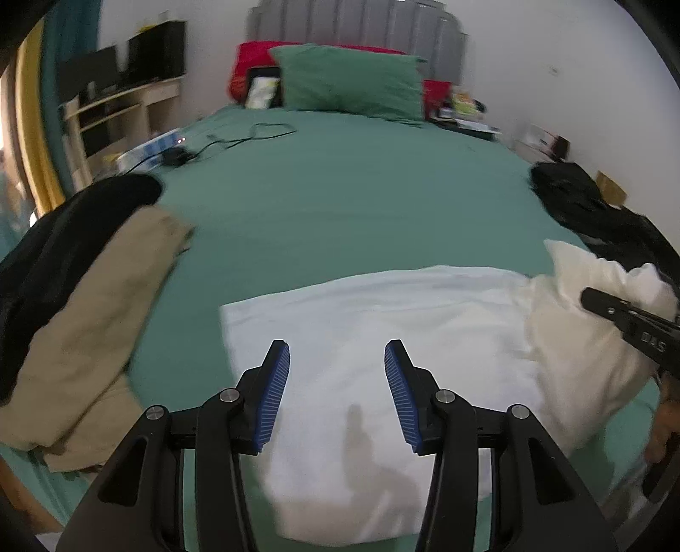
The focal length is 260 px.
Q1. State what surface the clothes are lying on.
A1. The clothes are lying on a bed covered with a green sheet.

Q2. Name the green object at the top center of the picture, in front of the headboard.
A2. A pillow

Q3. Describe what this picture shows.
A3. Black gripper fingers are in front of a white piece of cloth on a green-covered bed, with another gripper holding white fabric at the right and dark and tan clothes at the left.

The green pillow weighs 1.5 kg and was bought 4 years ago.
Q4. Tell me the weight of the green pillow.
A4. The green pillow weighs 1.5 kg.

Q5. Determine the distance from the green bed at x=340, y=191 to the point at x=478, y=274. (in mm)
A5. ~248 millimeters.

